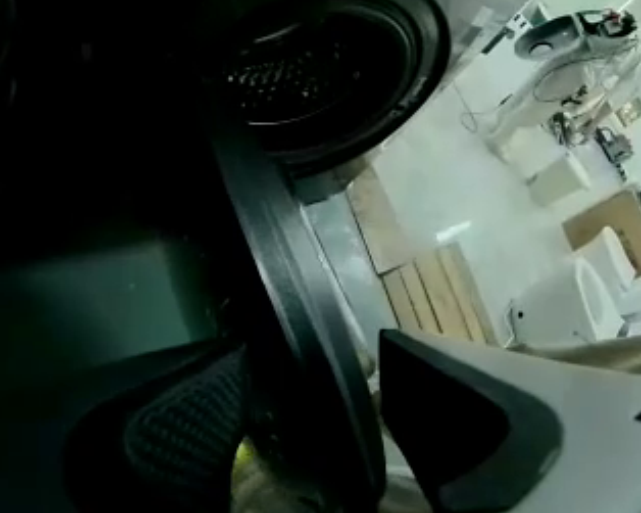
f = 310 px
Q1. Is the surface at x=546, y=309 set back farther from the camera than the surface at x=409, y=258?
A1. Yes.

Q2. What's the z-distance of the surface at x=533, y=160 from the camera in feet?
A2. 8 feet.

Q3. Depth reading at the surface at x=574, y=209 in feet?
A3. 7 feet.

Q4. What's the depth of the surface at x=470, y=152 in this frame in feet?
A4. 6 feet.

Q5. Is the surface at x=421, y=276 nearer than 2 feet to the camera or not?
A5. No.

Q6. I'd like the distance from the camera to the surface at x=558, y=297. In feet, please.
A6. 5 feet.

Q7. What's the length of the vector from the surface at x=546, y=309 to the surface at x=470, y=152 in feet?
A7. 4 feet.

